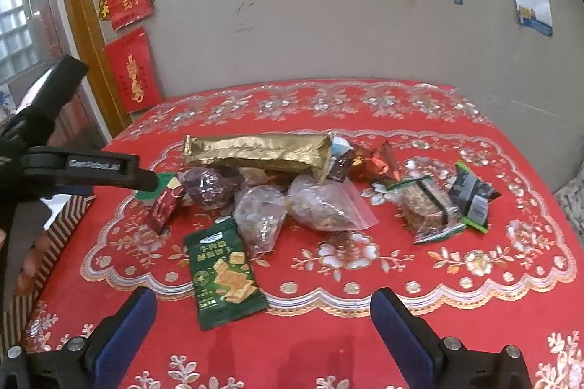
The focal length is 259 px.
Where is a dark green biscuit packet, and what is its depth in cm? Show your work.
Location: (224, 274)
Edge pixels: (192, 283), (248, 261)
Span in the image = √((248 - 192)² + (283 - 261)²) = 60 px
True span ≈ 4.8 cm
Depth = focal length × true span / span in the image = 259 × 4.8 / 60 = 20.7 cm
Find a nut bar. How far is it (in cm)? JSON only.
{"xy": [424, 202], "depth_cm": 19.6}
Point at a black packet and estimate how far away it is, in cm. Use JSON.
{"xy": [471, 194], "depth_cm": 18.6}
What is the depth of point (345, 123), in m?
0.374
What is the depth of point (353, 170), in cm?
25.8
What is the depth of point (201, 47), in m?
0.575
